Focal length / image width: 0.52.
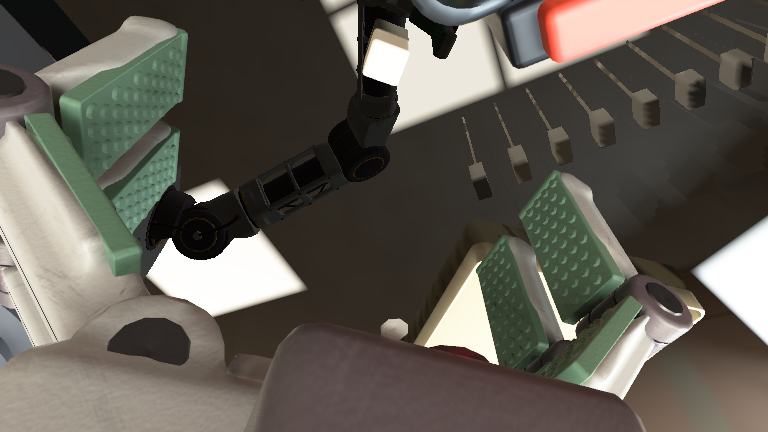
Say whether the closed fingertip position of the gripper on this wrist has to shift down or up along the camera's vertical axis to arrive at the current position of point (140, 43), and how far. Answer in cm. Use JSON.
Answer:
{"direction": "up", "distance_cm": 2.5}

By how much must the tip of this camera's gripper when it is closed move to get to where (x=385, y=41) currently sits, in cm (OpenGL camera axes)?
(0.8, 7.4, -7.3)

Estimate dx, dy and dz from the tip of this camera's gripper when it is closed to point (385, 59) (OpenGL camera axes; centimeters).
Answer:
(0.8, 6.6, -7.6)

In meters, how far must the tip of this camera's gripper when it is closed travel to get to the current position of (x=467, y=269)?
0.200

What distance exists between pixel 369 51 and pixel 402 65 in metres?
0.018

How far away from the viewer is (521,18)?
7.4 cm

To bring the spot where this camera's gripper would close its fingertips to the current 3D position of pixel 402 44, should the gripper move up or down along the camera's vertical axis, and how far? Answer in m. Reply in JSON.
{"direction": "up", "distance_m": 0.075}

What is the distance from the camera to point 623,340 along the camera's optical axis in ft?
0.265

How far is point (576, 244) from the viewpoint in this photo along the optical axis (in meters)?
0.113

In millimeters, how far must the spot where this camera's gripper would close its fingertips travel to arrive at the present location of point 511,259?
59

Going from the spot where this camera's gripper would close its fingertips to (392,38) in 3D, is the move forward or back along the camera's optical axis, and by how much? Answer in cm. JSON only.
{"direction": "forward", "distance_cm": 8.0}

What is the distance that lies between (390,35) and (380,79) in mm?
24

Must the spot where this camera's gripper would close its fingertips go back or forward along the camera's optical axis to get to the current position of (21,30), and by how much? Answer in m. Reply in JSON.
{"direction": "forward", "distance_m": 0.087}

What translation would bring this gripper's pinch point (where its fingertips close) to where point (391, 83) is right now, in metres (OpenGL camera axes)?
(0.012, 0.057, -0.085)

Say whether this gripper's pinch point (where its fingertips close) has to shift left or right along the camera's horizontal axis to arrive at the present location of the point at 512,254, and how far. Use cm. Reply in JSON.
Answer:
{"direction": "right", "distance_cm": 5.2}

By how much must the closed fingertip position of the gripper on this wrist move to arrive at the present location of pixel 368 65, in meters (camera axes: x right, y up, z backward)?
(0.000, 0.064, -0.079)

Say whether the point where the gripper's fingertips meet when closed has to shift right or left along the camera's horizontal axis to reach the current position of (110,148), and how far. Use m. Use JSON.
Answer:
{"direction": "left", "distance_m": 0.050}

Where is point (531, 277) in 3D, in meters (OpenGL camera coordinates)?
(0.048, -0.020, -0.135)

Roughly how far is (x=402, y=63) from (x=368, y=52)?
0.018 meters

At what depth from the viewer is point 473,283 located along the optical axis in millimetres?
344
